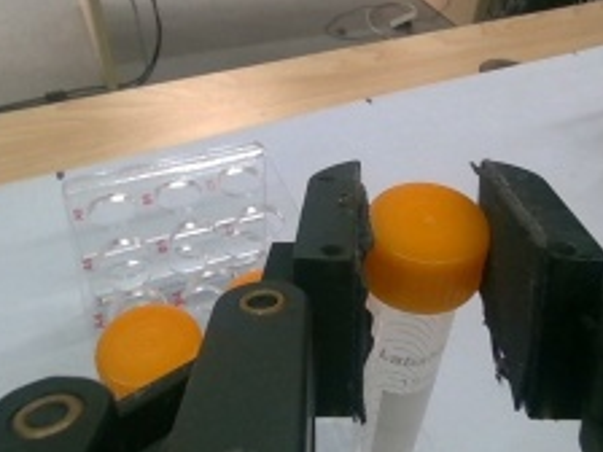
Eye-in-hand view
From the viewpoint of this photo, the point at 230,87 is 44.4 centimeters away.
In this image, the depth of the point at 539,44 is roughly 51.0 centimeters.
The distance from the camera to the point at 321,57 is 47.9 centimeters.
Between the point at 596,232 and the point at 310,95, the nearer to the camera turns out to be the point at 596,232.
